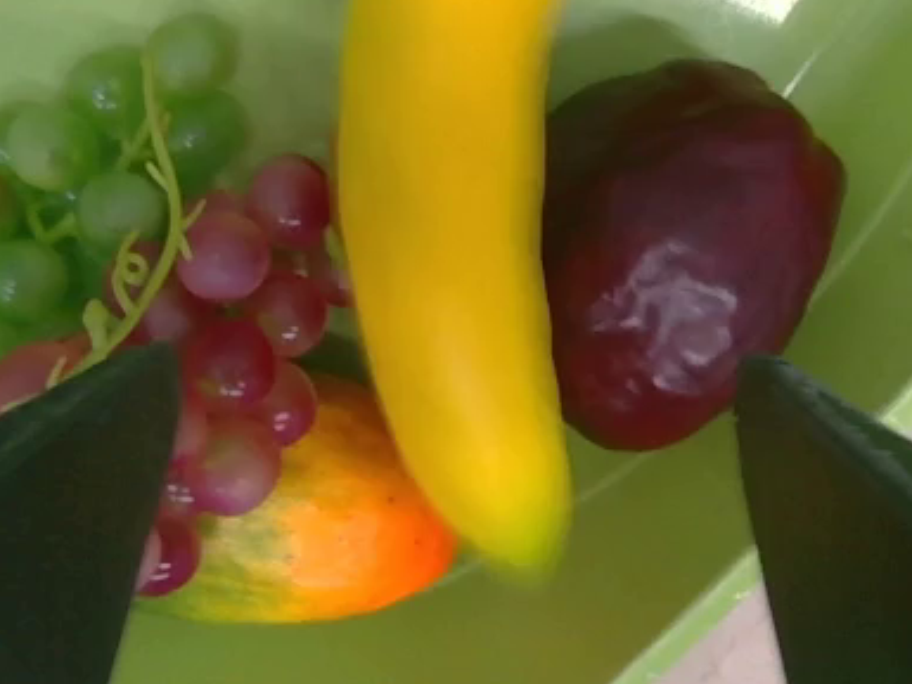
**If I stand where the camera is, which way do I move my hand to go from the orange fruit at (316, 536) to the dark red fruit at (683, 242), right or left?**
right

**If I tell you to grab whichever is farther right in the image, which do you take, the yellow banana or the orange fruit at (316, 536)?**
the yellow banana

**If you sort the dark red fruit at (683, 242) and the yellow banana by x ascending, which is at index 0, the dark red fruit at (683, 242) or the yellow banana?**
the yellow banana

**Reading the picture upward from its lower edge, which comes last, the orange fruit at (316, 536) or the yellow banana?**
the yellow banana

